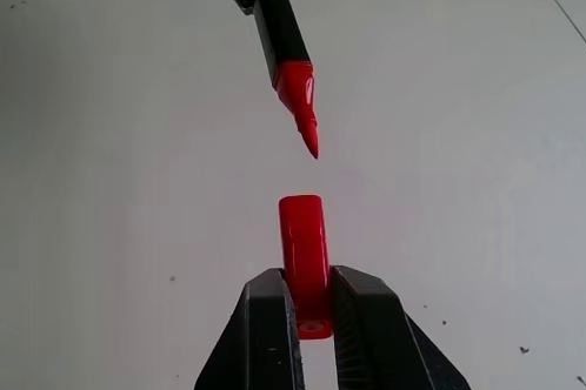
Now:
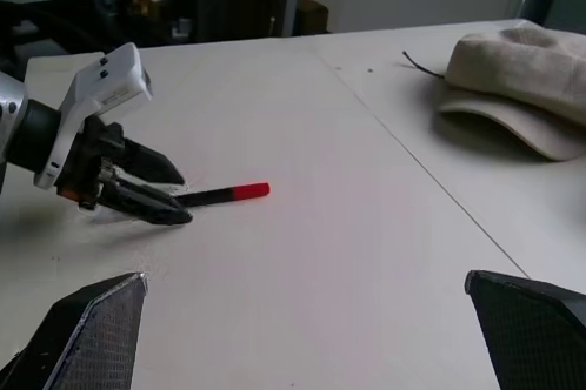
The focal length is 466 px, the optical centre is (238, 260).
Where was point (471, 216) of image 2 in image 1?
out of view
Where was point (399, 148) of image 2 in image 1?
out of view
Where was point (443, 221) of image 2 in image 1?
[563, 60]
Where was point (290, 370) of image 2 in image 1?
hidden
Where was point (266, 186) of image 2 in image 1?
out of view
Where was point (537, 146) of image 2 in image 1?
out of view
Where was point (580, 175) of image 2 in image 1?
out of view
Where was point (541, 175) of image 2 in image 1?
out of view
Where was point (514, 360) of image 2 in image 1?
on the gripper
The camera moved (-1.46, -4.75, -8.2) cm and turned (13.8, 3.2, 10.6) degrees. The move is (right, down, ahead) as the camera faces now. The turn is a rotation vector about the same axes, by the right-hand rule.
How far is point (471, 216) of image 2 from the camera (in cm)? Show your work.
Same point in image 1: out of view, so can't triangulate
Depth by eye ≈ 38.9 cm
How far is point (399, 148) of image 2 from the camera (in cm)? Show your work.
Same point in image 1: out of view, so can't triangulate
Depth by eye ≈ 46.7 cm
